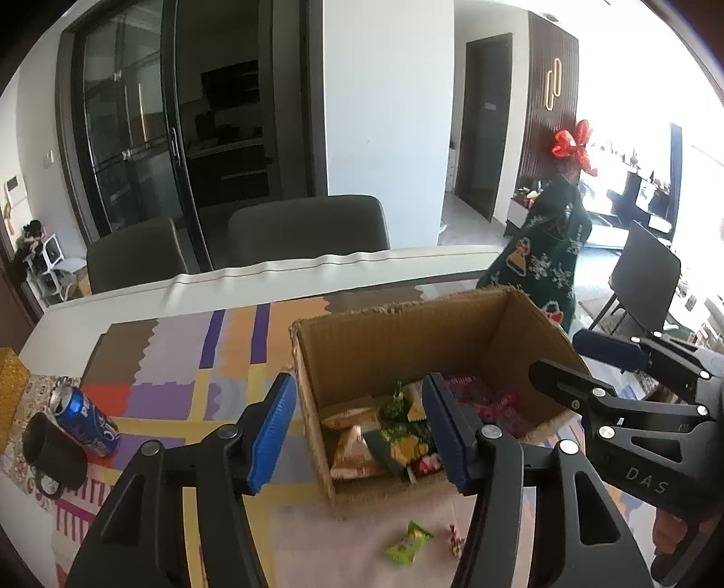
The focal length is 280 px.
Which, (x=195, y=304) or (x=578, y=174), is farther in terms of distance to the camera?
(x=578, y=174)

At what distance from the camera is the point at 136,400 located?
30.5 centimetres

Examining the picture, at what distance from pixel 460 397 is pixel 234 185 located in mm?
3255

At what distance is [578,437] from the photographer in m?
0.261

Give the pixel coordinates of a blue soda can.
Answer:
(86, 420)

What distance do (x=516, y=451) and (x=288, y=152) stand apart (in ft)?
4.916

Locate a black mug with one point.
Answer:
[52, 452]

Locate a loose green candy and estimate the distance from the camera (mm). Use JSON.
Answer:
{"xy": [409, 543], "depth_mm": 189}

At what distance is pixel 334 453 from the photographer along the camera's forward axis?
0.837 feet

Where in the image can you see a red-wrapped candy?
(454, 540)

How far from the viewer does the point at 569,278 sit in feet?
1.047

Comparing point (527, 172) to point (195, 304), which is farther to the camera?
point (527, 172)

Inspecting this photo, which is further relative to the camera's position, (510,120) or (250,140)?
(250,140)

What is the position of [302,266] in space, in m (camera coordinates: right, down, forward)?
(-0.117, -0.086, 0.569)

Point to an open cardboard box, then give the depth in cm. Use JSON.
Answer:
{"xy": [385, 343], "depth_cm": 26.2}

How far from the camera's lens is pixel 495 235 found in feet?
7.738

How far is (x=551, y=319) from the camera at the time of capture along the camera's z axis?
35.0 cm

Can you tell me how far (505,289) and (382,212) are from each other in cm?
42.2

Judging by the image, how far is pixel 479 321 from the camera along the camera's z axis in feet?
0.917

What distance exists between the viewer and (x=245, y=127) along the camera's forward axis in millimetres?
2562

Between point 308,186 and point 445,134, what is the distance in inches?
28.31

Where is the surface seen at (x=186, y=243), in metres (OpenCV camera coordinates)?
(-1.027, -0.382, 1.396)
